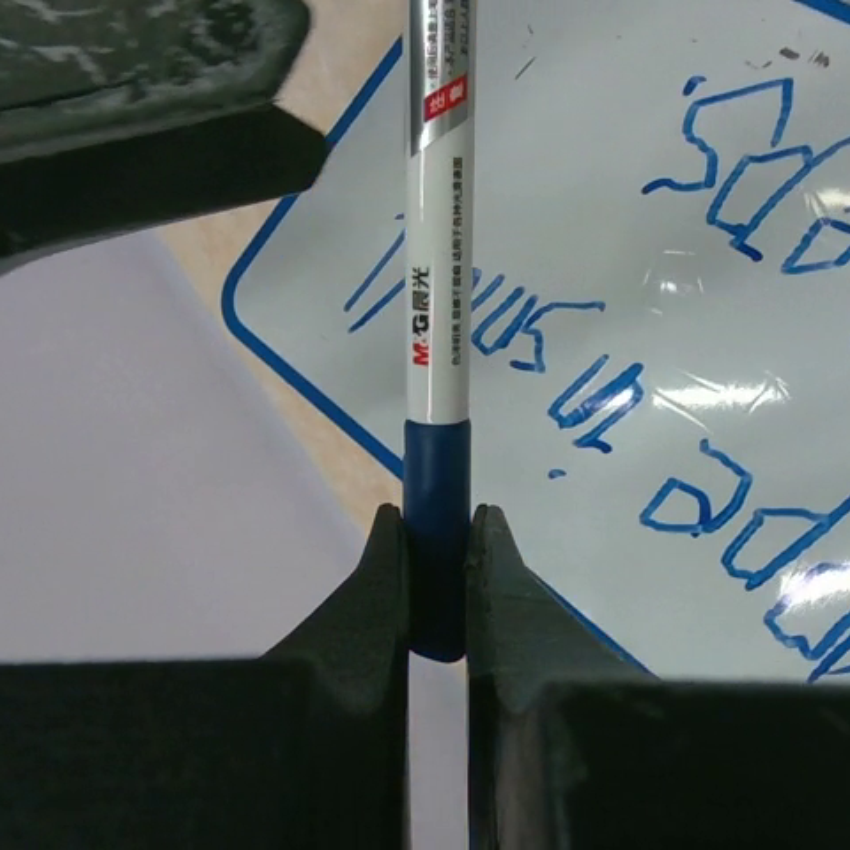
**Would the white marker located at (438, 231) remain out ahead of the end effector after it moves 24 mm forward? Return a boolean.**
False

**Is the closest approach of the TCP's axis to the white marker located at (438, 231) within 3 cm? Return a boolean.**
False

